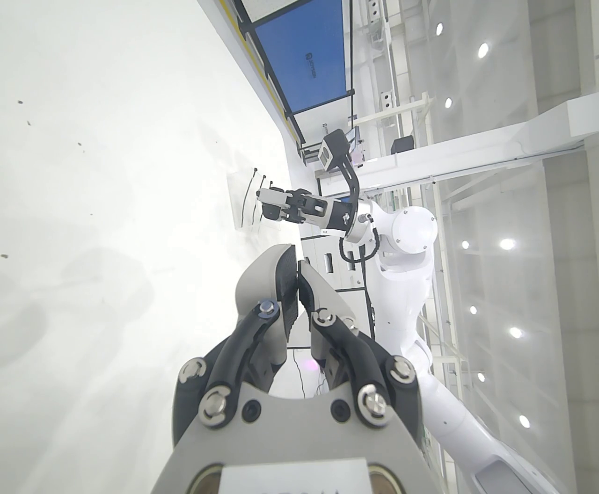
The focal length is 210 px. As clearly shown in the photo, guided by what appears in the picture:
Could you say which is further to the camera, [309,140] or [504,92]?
[504,92]

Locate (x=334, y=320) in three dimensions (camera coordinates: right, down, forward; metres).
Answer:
(0.016, 0.028, 0.085)

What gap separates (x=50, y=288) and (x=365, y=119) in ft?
12.752

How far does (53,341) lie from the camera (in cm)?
12.0

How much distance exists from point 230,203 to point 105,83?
180 millimetres

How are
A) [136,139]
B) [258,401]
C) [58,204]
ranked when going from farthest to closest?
[136,139]
[58,204]
[258,401]

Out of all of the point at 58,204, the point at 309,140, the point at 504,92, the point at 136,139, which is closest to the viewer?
the point at 58,204

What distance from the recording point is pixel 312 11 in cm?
137.4

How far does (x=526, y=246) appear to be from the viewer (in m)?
2.962

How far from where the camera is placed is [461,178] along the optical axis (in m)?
3.483

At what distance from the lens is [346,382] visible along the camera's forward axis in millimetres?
68

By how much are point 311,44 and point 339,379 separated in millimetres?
2207

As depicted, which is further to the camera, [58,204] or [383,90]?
[383,90]

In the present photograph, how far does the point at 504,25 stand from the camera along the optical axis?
108.49 inches

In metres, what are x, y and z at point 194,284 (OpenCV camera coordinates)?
(-0.113, 0.036, 0.236)

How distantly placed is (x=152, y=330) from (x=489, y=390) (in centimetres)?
564.1

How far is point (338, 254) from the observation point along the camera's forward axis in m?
1.124

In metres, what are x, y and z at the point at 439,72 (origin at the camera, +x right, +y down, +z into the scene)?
(2.470, -3.096, 3.571)

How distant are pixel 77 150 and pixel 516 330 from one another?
16.072 feet

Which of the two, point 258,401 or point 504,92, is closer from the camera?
point 258,401

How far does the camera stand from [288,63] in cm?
169.9

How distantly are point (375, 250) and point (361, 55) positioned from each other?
16.945 ft

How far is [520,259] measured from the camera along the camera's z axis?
304.8 cm
